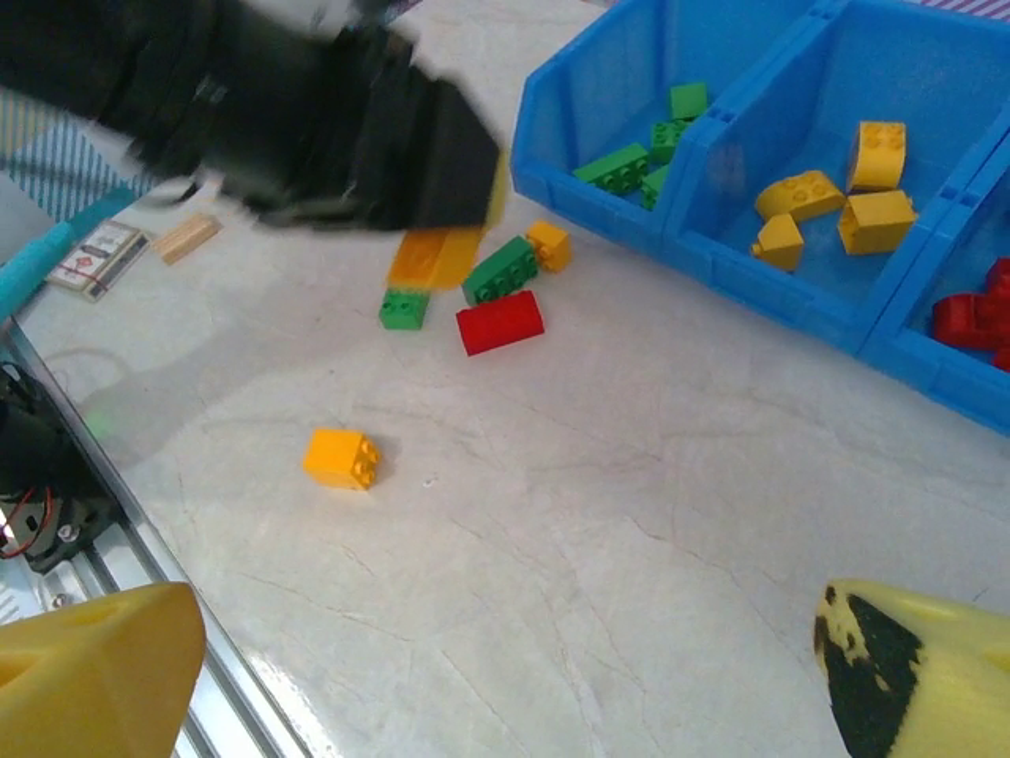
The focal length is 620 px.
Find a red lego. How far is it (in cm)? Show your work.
Pixel: (510, 319)
Endpoints: (462, 334), (538, 310)
Apparent size = sqrt((538 - 462)^2 + (334 - 310)^2) = 80 px
True size ≈ 6.2 cm
Distance from the camera = focal length * true size / apparent size = 620 * 6.2 / 80 = 48.0 cm
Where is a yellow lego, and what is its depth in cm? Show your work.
Pixel: (875, 221)
Endpoints: (873, 193), (881, 252)
Apparent size = sqrt((881 - 873)^2 + (252 - 193)^2) = 60 px
True size ≈ 4.4 cm
Distance from the camera = focal length * true size / apparent size = 620 * 4.4 / 60 = 45.5 cm
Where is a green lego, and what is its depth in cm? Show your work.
Pixel: (507, 269)
Endpoints: (466, 301), (534, 250)
Apparent size = sqrt((534 - 466)^2 + (301 - 250)^2) = 85 px
True size ≈ 6.9 cm
Distance from the camera = focal length * true size / apparent size = 620 * 6.9 / 85 = 50.3 cm
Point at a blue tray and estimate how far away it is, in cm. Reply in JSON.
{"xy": [935, 359], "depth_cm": 36.2}
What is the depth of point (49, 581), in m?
0.453
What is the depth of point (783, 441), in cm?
40.9
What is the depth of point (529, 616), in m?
0.381
